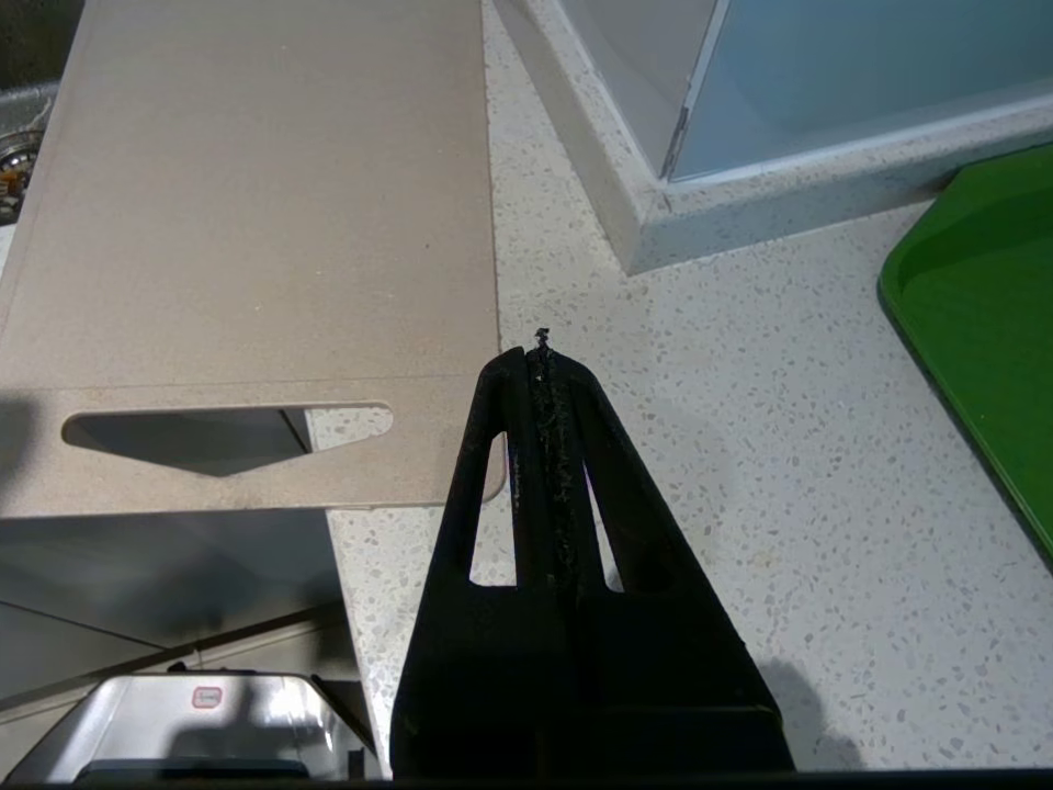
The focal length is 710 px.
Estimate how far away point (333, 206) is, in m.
0.389
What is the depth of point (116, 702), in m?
0.876
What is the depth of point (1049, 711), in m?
0.280
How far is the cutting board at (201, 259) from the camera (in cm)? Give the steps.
True size: about 26.2 cm
Opposite edges: (8, 259), (493, 259)
Apparent size = 493 - 8 = 485 px
Distance from the camera = focal length * true size / apparent size = 710 * 26.2 / 485 = 38.4 cm
